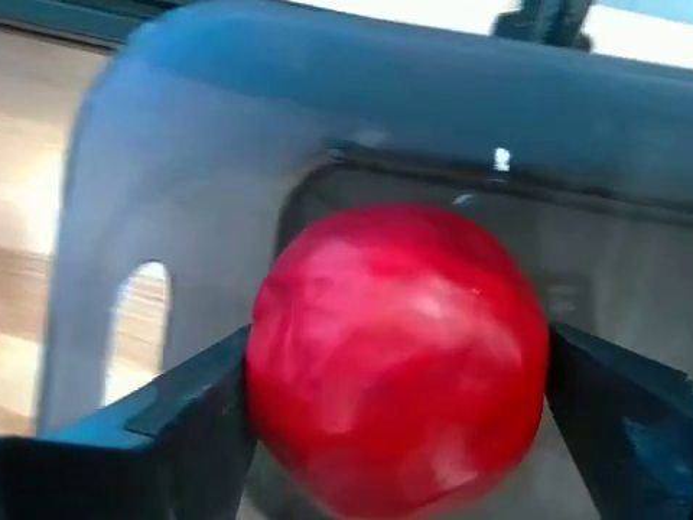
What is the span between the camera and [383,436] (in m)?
0.078

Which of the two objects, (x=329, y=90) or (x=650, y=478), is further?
(x=329, y=90)

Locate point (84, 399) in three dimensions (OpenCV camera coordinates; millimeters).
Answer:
(-90, 48, 164)

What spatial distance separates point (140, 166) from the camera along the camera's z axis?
0.508 feet

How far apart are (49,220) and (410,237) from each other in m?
0.134

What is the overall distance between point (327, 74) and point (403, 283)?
0.282ft

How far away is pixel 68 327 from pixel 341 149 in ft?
0.362

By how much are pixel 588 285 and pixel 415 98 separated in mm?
79

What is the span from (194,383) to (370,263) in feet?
0.112

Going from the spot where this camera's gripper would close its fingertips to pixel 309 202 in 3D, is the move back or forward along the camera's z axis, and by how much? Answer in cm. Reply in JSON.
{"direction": "forward", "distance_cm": 4.3}

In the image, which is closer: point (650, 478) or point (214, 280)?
point (650, 478)

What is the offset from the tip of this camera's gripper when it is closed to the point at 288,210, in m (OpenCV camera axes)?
(-0.034, -0.035, 0.044)

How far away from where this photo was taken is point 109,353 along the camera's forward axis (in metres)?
0.162

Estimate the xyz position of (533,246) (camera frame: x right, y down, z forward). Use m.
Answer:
(0.059, -0.004, 0.144)

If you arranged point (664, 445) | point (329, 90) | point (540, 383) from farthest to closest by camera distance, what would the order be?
point (329, 90) > point (540, 383) > point (664, 445)

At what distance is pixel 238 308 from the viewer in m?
0.156

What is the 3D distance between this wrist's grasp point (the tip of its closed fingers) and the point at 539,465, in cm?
7.3

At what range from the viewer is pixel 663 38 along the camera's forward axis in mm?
132

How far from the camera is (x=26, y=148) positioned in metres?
0.158

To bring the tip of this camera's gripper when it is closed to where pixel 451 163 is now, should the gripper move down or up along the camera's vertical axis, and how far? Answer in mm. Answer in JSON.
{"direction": "up", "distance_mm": 49}

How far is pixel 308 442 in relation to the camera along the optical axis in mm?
81

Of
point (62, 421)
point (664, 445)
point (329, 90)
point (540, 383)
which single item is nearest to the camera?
point (664, 445)

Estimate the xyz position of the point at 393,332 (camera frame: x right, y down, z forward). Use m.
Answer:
(0.008, 0.012, 0.078)

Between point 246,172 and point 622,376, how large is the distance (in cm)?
11.9

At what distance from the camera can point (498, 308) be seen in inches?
3.16

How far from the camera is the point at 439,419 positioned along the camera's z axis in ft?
0.256

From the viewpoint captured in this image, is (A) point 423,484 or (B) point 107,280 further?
(B) point 107,280
